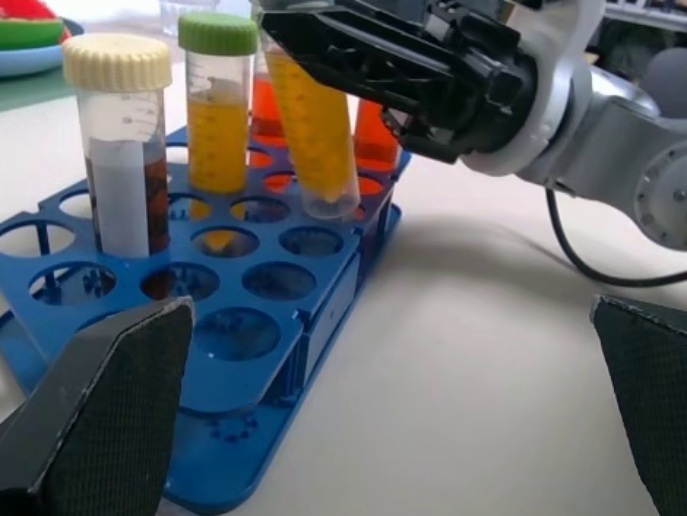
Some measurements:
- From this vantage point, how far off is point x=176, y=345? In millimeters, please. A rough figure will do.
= 93
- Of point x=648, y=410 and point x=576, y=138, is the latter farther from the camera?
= yes
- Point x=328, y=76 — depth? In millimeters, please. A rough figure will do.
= 218
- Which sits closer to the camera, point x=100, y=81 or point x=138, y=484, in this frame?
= point x=138, y=484
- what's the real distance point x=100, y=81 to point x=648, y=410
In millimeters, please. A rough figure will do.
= 178
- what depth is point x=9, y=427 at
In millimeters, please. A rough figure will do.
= 61
